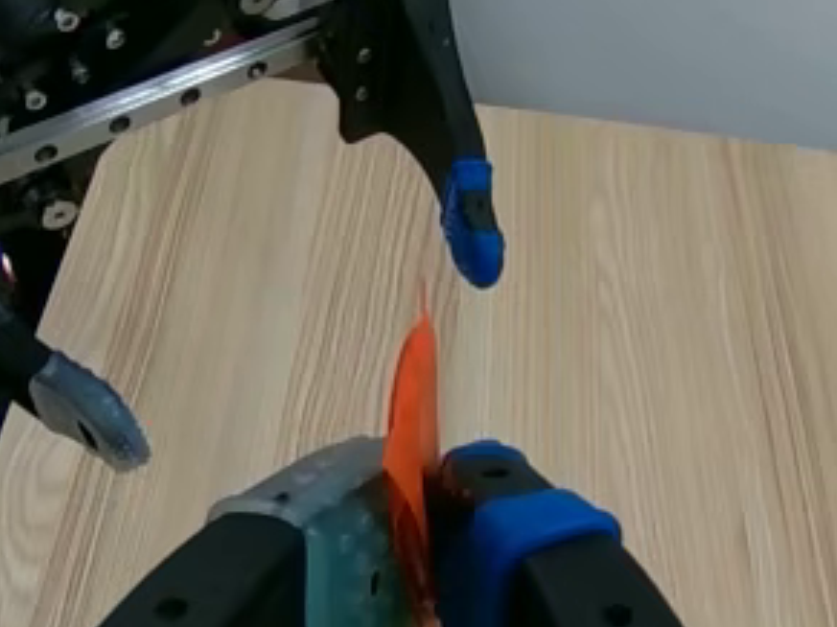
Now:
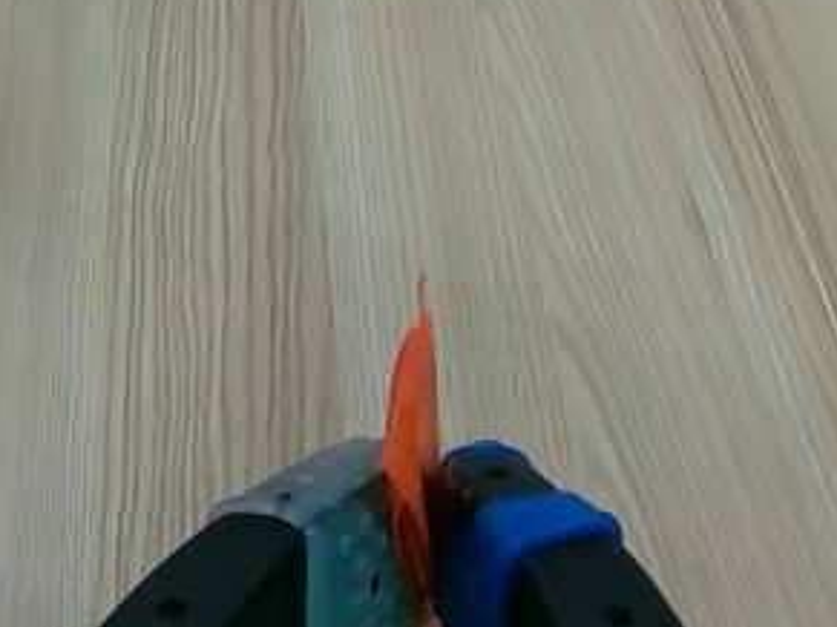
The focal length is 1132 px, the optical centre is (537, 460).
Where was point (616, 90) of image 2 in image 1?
[697, 417]
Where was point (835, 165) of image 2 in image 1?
out of view
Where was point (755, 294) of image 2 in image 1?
[778, 615]
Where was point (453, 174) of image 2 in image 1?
[558, 459]
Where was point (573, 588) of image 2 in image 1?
on the gripper
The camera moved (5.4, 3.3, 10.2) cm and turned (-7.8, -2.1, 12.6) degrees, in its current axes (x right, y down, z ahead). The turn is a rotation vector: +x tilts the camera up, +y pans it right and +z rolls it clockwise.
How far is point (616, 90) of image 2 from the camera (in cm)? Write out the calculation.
In image 1: (697, 417)
Lens distortion: small
With the camera's turn undone = (697, 417) rotated by (7.8, 2.1, -12.6) degrees = (712, 222)
Disparity in y = 222 - 90 = 132 px
Pixels from centre = 222 - 460 = -238 px
Depth = (focal length * move down - pixels from centre * move ahead) / disparity = (1132 * 3.3 - (-238) * 10.2) / 132 = (3735.6 - (-2427.6)) / 132 = 6163.2 / 132 = 46.7 cm
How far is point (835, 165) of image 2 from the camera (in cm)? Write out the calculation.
In image 1: out of view, so can't triangulate
Depth: about 43.7 cm
